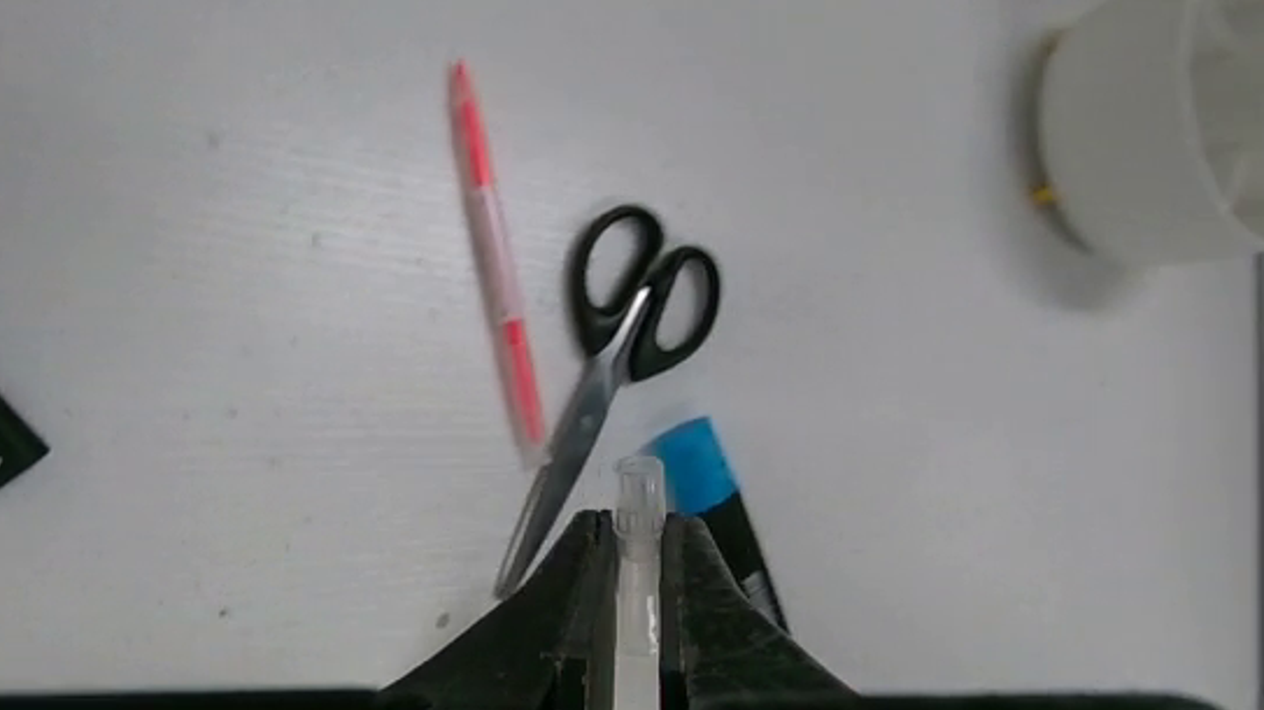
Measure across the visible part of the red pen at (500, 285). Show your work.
Actual size ≈ 14.4 cm
Edges: (455, 64), (537, 461)
Size in the image = √((537 - 455)² + (461 - 64)²) = 405 px
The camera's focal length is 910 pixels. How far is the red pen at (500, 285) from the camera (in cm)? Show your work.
Depth = focal length · actual size / size in the image = 910 · 14.4 / 405 = 32.4 cm
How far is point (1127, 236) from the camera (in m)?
0.469
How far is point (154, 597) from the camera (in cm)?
27.0
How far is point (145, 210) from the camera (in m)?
0.270
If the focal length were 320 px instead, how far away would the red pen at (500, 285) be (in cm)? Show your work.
Depth = focal length · actual size / size in the image = 320 · 14.4 / 405 = 11.4 cm
